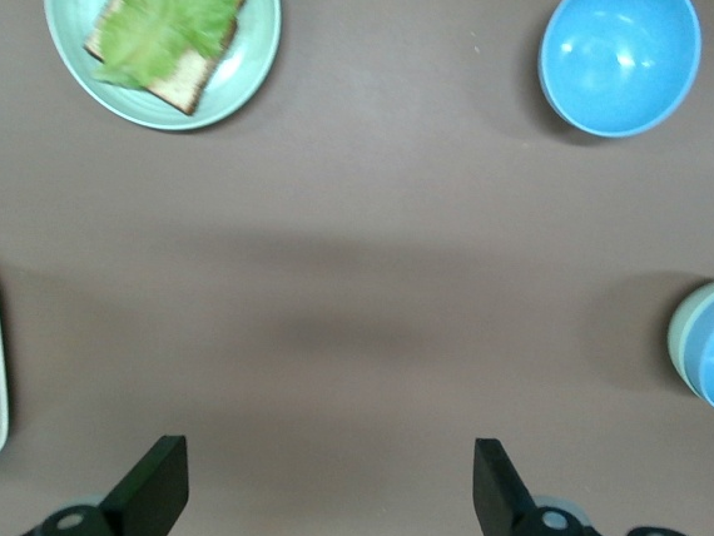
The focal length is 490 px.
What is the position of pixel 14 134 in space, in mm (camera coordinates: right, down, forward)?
(-324, -126, 458)

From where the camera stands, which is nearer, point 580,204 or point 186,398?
point 580,204

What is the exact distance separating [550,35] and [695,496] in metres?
0.533

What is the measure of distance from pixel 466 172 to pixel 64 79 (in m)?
0.386

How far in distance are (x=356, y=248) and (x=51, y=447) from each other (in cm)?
39.9

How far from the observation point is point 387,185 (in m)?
0.469

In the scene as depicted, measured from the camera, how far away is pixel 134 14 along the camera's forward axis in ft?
1.321

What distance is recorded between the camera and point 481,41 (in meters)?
0.444

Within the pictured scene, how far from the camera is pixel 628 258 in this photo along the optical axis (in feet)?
1.605

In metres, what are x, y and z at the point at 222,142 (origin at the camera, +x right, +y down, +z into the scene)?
(-0.128, -0.120, 0.461)

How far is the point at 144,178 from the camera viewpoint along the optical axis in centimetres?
46.8

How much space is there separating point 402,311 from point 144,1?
35.9 cm

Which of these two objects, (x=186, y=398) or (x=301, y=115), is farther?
(x=186, y=398)

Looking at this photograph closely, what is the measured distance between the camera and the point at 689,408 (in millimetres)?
528

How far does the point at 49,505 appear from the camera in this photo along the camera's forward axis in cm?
54.6

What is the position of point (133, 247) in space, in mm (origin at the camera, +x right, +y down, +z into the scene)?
(-222, -21, 482)

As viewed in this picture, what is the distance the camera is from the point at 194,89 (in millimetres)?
436

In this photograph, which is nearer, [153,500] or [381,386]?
[153,500]

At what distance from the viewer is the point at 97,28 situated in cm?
41.6

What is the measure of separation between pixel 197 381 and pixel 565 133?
1.471 feet

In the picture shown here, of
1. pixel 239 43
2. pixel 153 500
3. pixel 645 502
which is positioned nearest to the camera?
pixel 153 500

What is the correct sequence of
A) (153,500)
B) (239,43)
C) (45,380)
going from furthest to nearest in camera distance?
(45,380) > (239,43) > (153,500)

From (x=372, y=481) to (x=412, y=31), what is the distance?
18.39 inches
